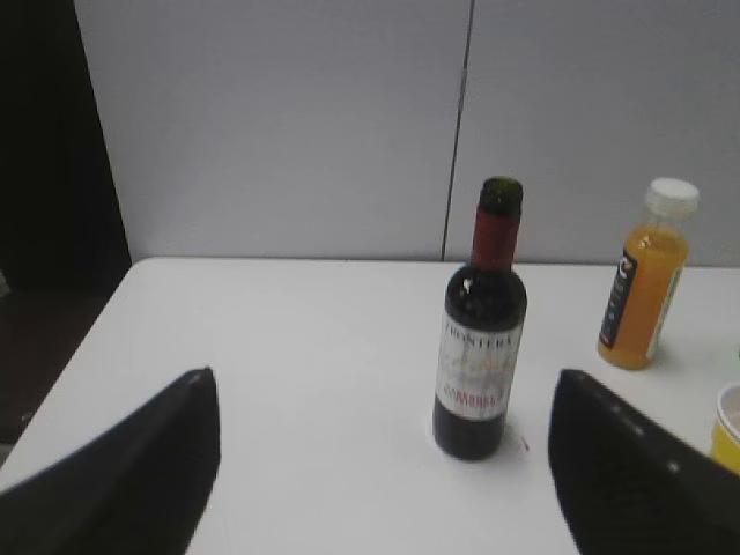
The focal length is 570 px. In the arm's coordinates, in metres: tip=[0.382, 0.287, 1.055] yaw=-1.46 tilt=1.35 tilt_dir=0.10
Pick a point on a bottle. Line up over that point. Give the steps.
Bottle: at (487, 295)
Going straight down, the gripper lands: below the image
Gap right in the image ≈ 0.090 m
Gap up in the image ≈ 0.245 m
Image right, in the arm's axes = (cos(yaw), sin(yaw)) = (cos(-1.46), sin(-1.46)) = (0.111, -0.994)
Image up, in the arm's axes = (-sin(yaw), cos(yaw)) = (0.994, 0.111)
Move = gap right · image right + gap up · image up = 0.090 · (0.111, -0.994) + 0.245 · (0.994, 0.111) = (0.254, -0.062) m
Goal = tip + move = (0.382, 0.287) + (0.254, -0.062) = (0.636, 0.225) m
Distance to move = √(0.254² + (-0.062)²) = 0.261 m
Lined up to begin with (within 0.02 m)? 0.261 ≥ 0.02, so no
